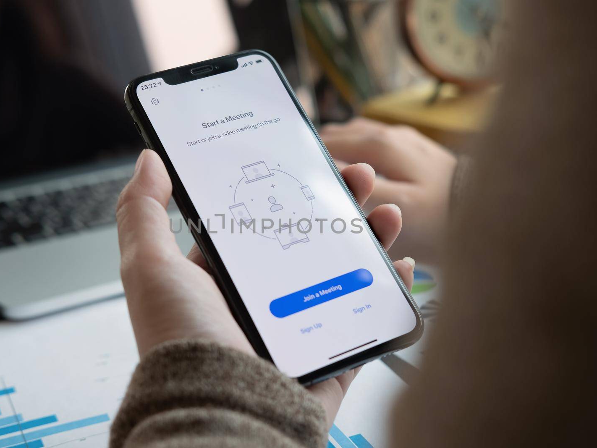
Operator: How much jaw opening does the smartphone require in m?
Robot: 0.073 m
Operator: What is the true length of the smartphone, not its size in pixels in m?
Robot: 0.161 m
